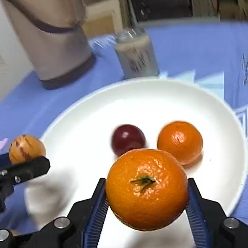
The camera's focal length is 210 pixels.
Does the spot at pixel (87, 205) or the plate @ (88, 119) sit farther from the camera?
Probably the plate @ (88, 119).
Which has the larger depth value, the streaked fruit @ (26, 148) or the mandarin @ (147, 188)?
The more distant is the streaked fruit.
I need to know if the spot at pixel (107, 5) is closer than 69 cm to the camera. Write 1 for yes and 0 for no.
0
How much deeper does the spot at pixel (155, 23) sit in the image than the spot at pixel (43, 83) in centimetres? Roughly is fine.
About 78 cm further away.
Identify the one closer to the camera: the spot at pixel (243, 78) or the spot at pixel (89, 94).
That's the spot at pixel (243, 78).
What depth would a depth sensor at the camera report for the spot at pixel (134, 104) in centimetres? Roughly is fine.
About 31 cm.
Between the streaked fruit @ (26, 148) and the mandarin @ (147, 188), how far is it in centimetres? Roughly is fine.
Close to 13 cm.
